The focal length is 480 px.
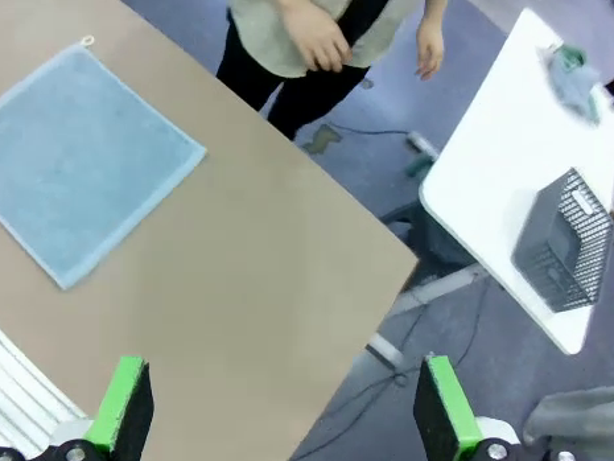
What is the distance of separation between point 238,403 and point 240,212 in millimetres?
319

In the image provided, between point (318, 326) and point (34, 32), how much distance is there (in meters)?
0.779

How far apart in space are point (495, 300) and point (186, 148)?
6.008 feet

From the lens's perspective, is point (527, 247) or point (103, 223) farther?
point (527, 247)

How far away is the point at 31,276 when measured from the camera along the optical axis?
0.631 meters

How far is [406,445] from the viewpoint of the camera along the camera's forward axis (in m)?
1.738

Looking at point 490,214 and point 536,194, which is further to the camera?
point 536,194

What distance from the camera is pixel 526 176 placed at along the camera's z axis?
1188mm

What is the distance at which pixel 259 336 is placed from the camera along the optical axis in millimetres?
746

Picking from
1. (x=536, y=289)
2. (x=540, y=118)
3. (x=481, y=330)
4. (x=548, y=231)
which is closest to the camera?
(x=548, y=231)

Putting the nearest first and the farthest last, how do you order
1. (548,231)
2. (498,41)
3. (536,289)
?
(548,231) → (536,289) → (498,41)

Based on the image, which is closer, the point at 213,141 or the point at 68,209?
the point at 68,209

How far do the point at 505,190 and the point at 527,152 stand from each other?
0.195m

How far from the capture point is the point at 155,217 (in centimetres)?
74.6

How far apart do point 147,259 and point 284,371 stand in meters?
0.281

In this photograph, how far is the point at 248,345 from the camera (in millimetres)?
734

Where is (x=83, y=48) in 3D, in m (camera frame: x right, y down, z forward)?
(-0.422, -0.354, 0.804)

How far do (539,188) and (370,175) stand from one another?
1.013 meters

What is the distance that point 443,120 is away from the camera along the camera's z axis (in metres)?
2.486

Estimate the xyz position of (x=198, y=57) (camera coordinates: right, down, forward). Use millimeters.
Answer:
(-473, -775, 2004)

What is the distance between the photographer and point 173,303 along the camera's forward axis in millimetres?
709

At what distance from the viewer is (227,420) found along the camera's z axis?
0.677 metres

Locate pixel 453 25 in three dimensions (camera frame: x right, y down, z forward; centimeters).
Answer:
(101.2, -138.3, 295.1)
